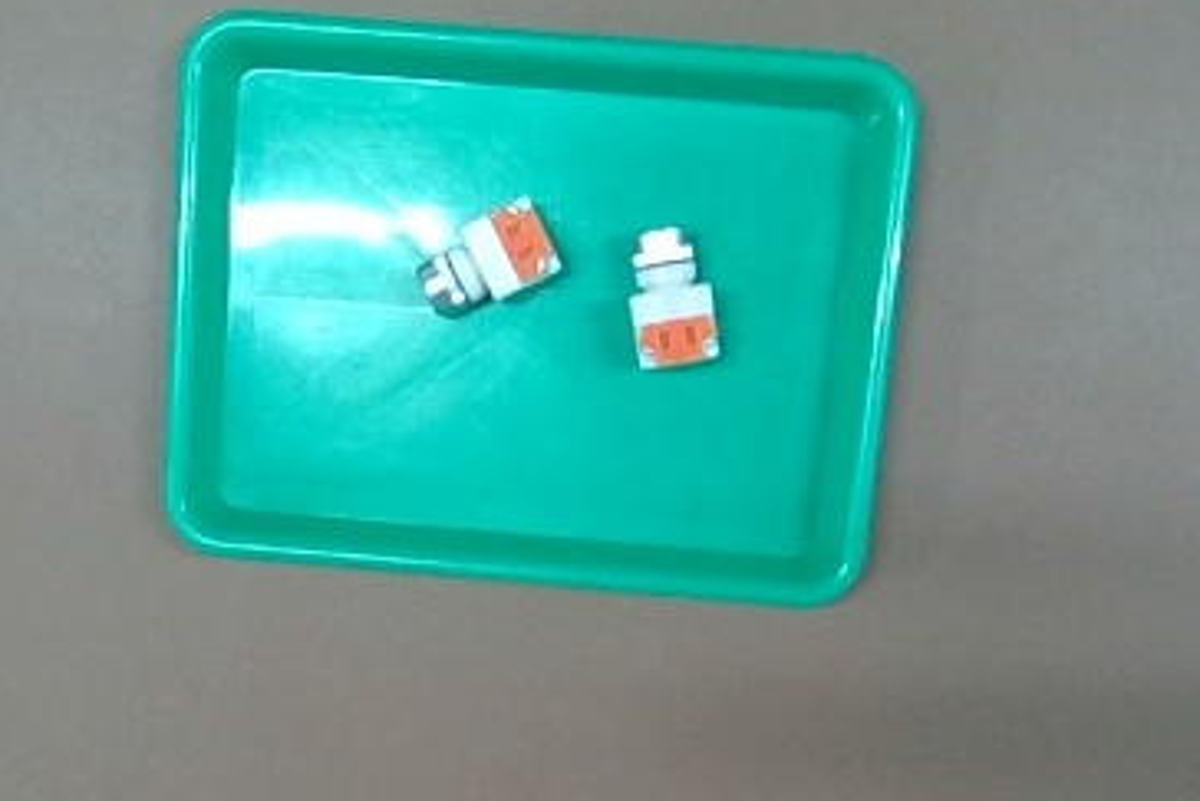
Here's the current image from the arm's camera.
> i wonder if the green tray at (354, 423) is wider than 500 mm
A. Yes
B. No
B
